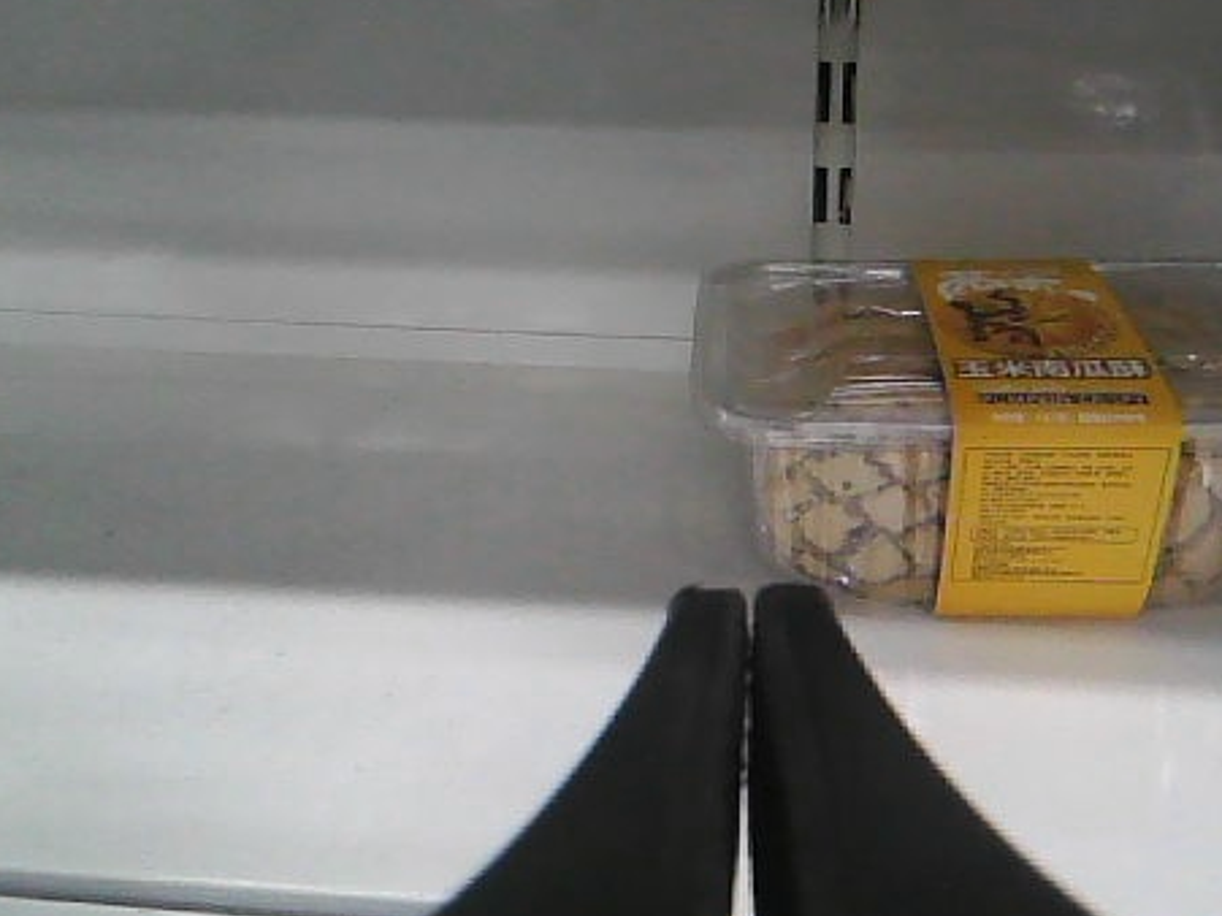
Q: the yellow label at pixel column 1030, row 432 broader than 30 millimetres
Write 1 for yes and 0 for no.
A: 1
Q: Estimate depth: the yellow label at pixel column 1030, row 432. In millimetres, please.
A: 427 millimetres
